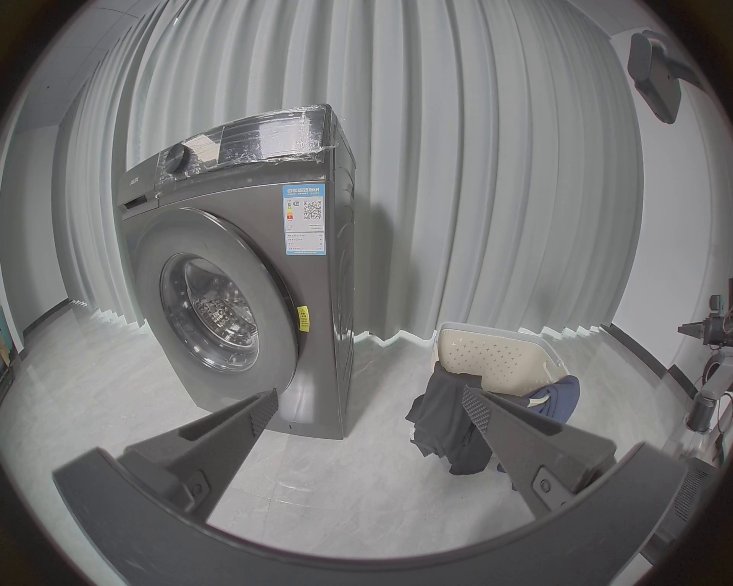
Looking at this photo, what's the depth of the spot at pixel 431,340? Maybe 108.2 centimetres.
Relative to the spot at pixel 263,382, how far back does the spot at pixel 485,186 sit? Around 33.7 centimetres deeper.
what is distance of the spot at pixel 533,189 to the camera Its depth is about 76.3 centimetres.
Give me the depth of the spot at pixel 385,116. Estimated at 65.9 centimetres.
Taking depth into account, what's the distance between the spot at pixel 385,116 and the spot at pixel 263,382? Close to 102.4 centimetres.
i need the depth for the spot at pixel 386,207 80.6 centimetres, roughly.
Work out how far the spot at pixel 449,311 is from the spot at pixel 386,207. Best guess: 63.7 centimetres.
